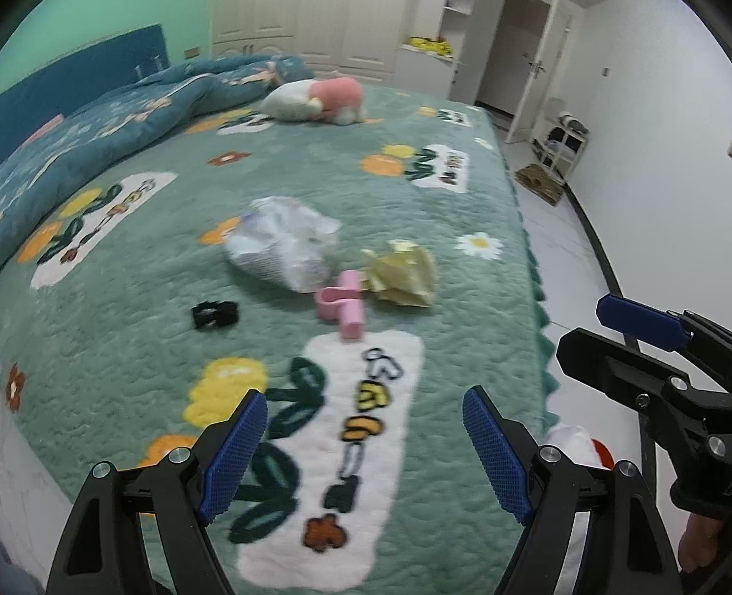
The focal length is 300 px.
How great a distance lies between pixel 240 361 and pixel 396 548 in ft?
0.66

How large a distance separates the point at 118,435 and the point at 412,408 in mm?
269

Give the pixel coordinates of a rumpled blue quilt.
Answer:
(95, 130)

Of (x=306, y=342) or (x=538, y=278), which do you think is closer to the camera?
(x=306, y=342)

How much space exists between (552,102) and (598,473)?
4045 millimetres

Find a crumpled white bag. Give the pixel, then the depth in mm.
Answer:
(286, 245), 282 mm

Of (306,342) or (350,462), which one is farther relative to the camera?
(306,342)

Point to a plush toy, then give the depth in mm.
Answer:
[315,99], 638 mm

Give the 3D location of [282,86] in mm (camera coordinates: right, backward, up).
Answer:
(-220, -650, 576)

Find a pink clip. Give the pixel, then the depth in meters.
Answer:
(342,304), 0.278 meters

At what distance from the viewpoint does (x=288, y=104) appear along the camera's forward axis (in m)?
0.65

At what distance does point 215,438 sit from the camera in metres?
0.08

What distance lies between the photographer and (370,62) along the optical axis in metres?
1.71

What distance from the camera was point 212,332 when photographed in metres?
0.26

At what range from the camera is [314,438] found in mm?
212

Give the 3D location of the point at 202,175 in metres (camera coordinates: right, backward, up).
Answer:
(-0.306, -0.477, 0.237)

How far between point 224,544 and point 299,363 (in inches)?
6.76

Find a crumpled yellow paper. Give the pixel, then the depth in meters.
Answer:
[406, 277], 0.275 meters

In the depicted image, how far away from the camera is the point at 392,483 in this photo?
0.19 m

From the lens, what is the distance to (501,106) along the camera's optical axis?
362.1 centimetres

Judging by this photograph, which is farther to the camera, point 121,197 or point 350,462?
point 121,197

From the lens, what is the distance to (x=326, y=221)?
0.32m
